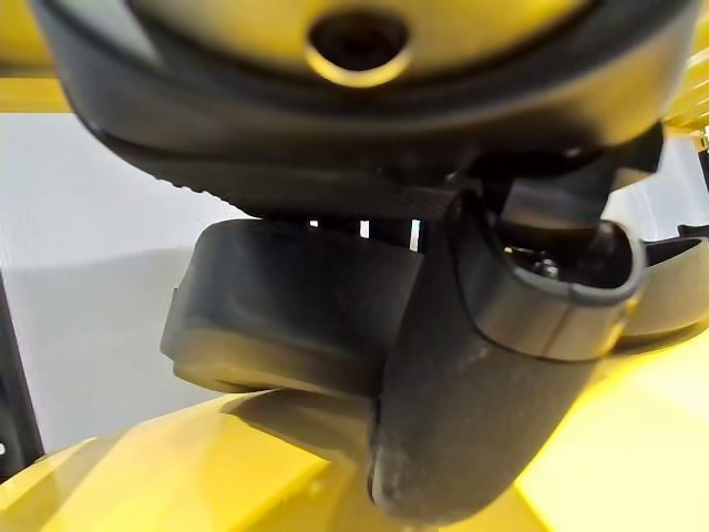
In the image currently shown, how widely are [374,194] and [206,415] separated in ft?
0.48

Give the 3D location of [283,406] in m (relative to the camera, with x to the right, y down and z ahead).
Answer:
(-0.038, 0.055, 0.145)

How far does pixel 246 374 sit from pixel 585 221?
0.322 ft

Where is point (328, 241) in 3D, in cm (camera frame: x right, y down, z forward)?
(-1.3, -1.2, 10.3)

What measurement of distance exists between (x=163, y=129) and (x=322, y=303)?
5.7 cm

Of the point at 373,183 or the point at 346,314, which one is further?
the point at 346,314

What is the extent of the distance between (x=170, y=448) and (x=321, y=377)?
95mm

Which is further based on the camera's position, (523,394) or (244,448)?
(244,448)

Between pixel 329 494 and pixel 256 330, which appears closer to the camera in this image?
pixel 256 330

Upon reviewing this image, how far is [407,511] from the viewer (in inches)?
3.57

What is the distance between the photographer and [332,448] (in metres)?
0.13

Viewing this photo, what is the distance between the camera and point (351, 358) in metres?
0.10

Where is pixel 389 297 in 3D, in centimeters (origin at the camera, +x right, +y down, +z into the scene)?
(0.6, 0.6, 10.4)

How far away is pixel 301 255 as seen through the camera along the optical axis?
0.10 metres

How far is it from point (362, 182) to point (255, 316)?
0.164ft

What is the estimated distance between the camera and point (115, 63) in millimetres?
46

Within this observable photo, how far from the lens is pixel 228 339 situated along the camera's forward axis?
0.305 ft

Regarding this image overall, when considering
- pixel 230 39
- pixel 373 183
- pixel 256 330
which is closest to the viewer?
pixel 230 39

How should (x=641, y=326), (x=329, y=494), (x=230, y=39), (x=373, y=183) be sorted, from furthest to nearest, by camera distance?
(x=641, y=326) → (x=329, y=494) → (x=373, y=183) → (x=230, y=39)

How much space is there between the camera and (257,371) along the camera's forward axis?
100 mm

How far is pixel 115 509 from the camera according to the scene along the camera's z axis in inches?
4.85

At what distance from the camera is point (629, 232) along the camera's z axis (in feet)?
0.22

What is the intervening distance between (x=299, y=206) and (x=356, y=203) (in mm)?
13
